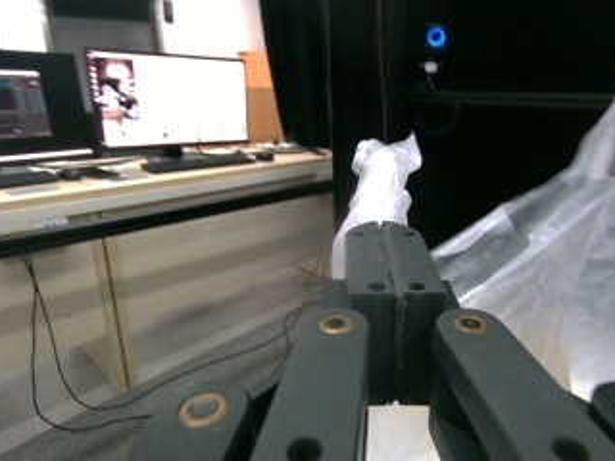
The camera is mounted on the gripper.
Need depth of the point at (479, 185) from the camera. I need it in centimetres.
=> 152 centimetres from the camera.
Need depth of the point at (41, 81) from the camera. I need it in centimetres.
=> 151 centimetres from the camera.
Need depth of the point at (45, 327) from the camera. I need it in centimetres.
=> 134 centimetres from the camera.
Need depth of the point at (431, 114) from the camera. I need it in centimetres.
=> 161 centimetres from the camera.
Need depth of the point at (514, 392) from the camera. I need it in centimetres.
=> 5 centimetres from the camera.
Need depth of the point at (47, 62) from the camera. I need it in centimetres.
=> 151 centimetres from the camera.
